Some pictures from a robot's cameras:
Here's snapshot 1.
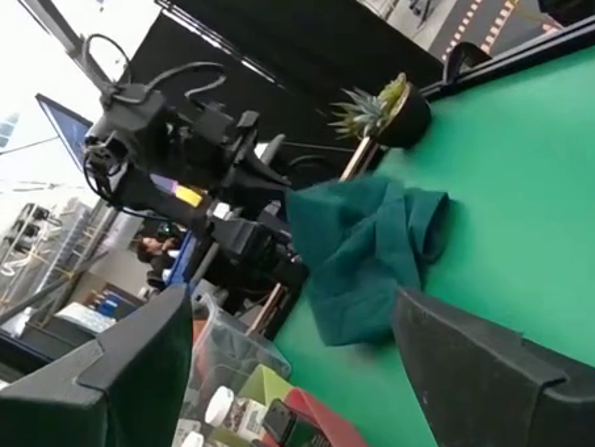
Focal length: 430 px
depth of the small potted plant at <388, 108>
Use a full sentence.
Looking through the camera, the small potted plant at <388, 108> is about 66.6 centimeters away.
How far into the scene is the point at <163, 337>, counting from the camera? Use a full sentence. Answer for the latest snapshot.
From the look of it, the point at <163, 337> is 7.8 centimeters from the camera.
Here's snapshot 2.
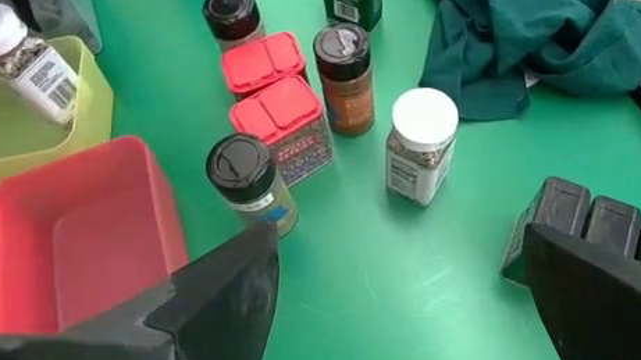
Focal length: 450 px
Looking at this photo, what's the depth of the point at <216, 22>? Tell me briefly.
The point at <216, 22> is at a depth of 37.5 centimeters.
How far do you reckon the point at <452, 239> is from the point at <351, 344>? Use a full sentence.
The point at <351, 344> lies at a distance from the point at <452, 239> of about 11.8 centimeters.
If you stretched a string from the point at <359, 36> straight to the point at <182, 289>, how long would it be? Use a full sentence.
The point at <359, 36> and the point at <182, 289> sit about 30.5 centimeters from each other.
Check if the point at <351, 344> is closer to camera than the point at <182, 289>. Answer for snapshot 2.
No
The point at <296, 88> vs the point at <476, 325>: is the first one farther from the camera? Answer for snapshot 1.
Yes
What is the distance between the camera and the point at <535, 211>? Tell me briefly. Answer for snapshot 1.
The camera depth at the point at <535, 211> is 38.6 centimeters.
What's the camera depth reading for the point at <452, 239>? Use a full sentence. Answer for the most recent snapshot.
The range from the camera to the point at <452, 239> is 37.4 centimeters.
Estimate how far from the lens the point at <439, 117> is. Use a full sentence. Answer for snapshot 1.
The point at <439, 117> lies at roughly 66.2 centimeters from the camera.
